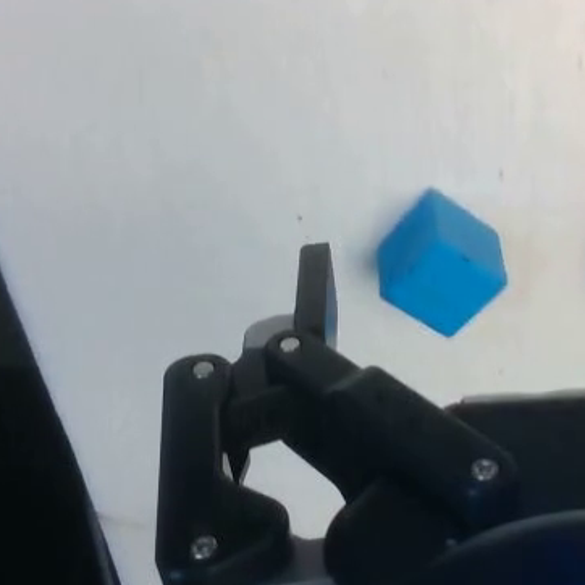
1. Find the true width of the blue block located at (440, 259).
~7 cm
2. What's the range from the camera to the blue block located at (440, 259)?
~51 cm
